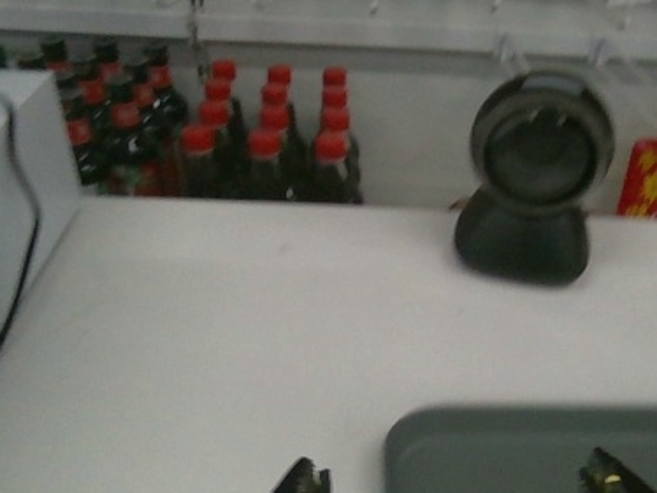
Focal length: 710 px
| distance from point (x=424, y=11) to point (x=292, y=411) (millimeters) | 635 |
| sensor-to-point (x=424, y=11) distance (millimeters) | 896 |
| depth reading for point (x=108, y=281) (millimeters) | 522 |
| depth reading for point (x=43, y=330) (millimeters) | 473 |
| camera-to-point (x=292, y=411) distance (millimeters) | 411 |
